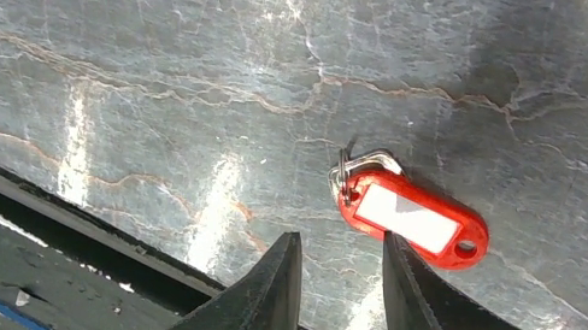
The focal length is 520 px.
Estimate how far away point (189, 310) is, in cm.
21.8
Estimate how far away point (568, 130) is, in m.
0.14
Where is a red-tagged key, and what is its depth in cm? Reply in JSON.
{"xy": [383, 204], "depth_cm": 16.0}
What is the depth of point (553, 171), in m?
0.14
